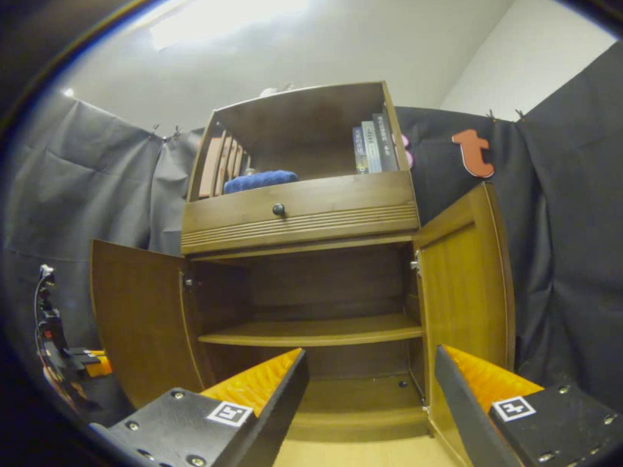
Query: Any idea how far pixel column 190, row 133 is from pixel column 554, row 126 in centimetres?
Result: 183.2 cm.
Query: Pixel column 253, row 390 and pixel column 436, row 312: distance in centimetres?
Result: 35.5 cm.
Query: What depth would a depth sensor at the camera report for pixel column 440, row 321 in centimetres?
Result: 33.1 cm.
